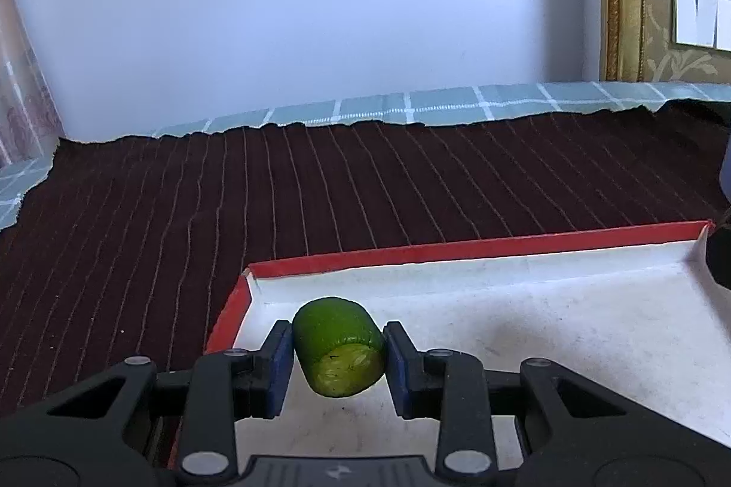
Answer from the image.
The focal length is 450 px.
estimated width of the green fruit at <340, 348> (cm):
3
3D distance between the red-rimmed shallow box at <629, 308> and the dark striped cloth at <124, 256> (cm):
39
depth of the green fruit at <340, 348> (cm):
13
